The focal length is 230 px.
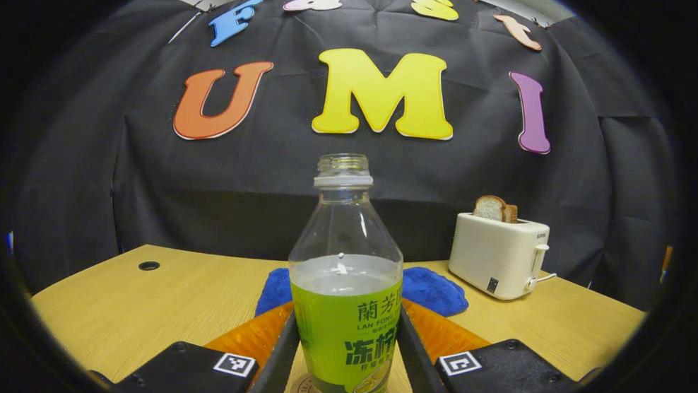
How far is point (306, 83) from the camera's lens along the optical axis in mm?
475

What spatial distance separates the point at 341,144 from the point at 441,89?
313 millimetres

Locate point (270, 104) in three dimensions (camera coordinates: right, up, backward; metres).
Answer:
(-0.187, 0.253, -0.474)

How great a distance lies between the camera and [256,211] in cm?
46.5

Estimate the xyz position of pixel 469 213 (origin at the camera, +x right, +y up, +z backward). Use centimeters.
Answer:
(29.2, -4.1, -48.5)

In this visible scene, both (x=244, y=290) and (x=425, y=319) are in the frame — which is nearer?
(x=425, y=319)

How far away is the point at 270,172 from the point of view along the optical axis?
46.0cm

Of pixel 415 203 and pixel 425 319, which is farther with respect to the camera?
pixel 415 203

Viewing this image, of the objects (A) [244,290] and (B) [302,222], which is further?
(B) [302,222]

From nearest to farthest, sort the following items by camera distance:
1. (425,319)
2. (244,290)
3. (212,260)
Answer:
(425,319), (244,290), (212,260)

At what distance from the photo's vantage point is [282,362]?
0.071 metres

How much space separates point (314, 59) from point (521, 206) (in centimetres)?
68.0

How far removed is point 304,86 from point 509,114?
0.552 meters

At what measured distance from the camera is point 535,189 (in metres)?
0.437

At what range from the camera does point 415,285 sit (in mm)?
345

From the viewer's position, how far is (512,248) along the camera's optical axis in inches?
11.40

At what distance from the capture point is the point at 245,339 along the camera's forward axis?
0.259ft

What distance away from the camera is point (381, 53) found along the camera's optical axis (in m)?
0.472

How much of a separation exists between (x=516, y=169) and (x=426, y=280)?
40.6 cm

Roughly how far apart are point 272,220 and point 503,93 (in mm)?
733

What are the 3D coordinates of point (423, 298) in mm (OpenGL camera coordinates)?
(119, -180, -304)

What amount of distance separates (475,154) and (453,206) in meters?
0.158

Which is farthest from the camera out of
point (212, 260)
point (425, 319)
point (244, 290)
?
point (212, 260)
